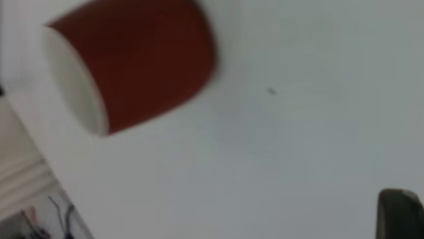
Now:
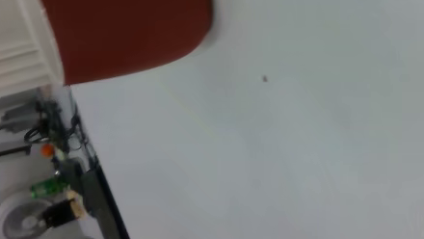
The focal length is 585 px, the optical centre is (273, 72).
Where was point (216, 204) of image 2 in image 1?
out of view
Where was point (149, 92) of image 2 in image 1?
[162, 158]
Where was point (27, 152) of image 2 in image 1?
out of view
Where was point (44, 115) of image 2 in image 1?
out of view
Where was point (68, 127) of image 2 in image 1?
out of view
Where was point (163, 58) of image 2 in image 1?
[185, 100]
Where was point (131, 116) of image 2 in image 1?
[144, 191]
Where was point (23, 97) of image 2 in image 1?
[7, 234]
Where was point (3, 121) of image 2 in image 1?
out of view
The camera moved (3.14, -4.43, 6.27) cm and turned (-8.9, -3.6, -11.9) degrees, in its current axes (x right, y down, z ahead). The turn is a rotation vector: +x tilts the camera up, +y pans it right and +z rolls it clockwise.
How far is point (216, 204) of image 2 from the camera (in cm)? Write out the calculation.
Same point in image 1: out of view, so can't triangulate
Depth by eye ≈ 46.4 cm
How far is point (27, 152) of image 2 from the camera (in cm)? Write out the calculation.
Same point in image 1: out of view, so can't triangulate
Depth by eye ≈ 192.7 cm
